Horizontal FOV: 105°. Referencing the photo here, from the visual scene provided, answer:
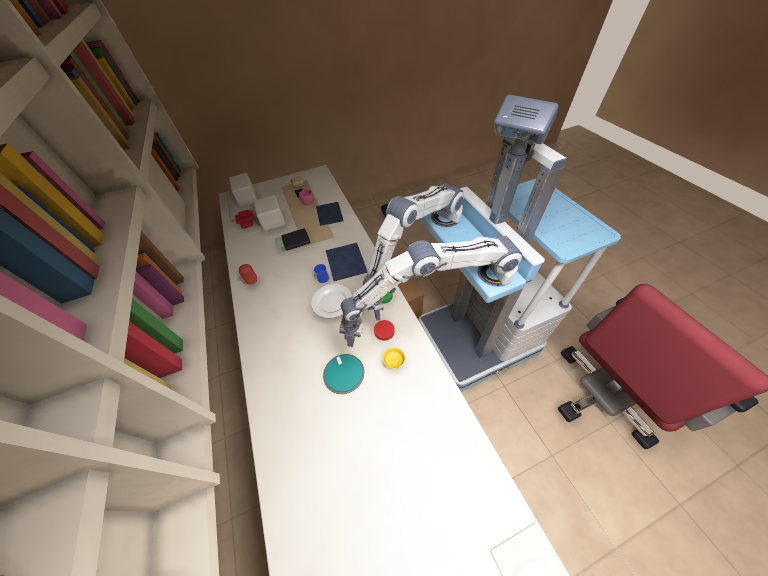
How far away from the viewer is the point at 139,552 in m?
0.79

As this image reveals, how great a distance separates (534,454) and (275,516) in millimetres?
1474

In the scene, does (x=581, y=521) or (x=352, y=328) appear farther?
(x=581, y=521)

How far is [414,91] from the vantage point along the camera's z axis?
8.940 feet

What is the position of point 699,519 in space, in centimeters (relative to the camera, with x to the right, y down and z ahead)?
(163.7, 120.1, 154.6)

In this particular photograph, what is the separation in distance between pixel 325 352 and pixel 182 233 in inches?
34.69

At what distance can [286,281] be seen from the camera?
1690mm

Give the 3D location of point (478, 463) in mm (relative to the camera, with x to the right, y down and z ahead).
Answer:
(349, 648, 1099)

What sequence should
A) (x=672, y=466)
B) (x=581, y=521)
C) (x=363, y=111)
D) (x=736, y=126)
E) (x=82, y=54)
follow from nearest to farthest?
(x=82, y=54), (x=581, y=521), (x=672, y=466), (x=363, y=111), (x=736, y=126)

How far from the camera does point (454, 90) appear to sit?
2.87 metres

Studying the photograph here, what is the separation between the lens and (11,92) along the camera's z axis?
0.73m

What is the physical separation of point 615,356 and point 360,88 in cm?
264.4

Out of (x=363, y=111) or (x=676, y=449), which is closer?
(x=676, y=449)

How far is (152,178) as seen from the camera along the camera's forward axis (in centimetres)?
149.4

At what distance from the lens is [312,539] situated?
99.2 centimetres

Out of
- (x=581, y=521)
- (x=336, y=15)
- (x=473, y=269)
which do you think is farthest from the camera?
(x=336, y=15)

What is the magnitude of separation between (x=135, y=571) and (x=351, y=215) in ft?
5.90

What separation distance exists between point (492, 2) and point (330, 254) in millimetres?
2559

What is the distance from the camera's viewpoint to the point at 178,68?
199.9cm

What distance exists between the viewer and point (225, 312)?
251.8 centimetres

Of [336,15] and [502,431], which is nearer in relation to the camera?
[502,431]

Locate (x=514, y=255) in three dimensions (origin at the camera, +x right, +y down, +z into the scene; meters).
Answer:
(0.440, -0.110, 1.005)

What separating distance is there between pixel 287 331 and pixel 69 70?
1.37 m
